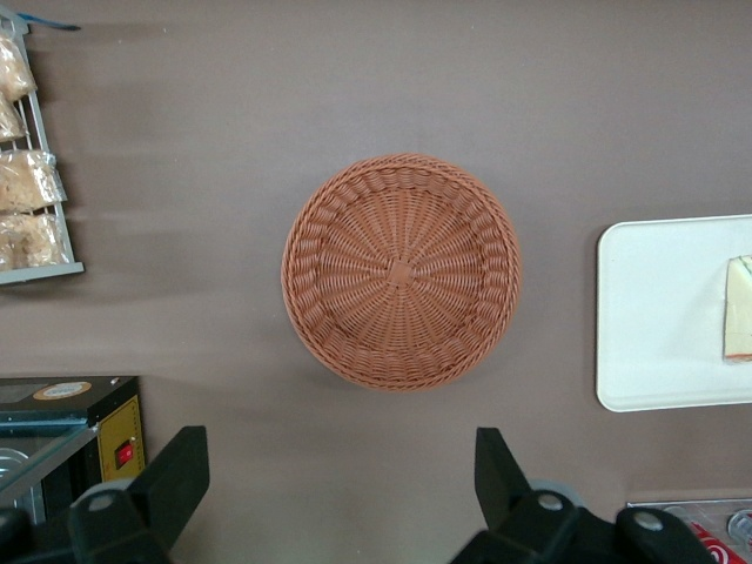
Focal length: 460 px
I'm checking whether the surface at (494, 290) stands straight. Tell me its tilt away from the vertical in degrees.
35°.
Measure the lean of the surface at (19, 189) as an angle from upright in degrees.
84°.
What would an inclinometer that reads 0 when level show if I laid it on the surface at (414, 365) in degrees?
48°.
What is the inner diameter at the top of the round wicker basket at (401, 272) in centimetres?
27.6 cm.
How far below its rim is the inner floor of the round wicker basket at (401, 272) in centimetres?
4.7 cm.
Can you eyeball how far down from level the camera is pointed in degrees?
83°.
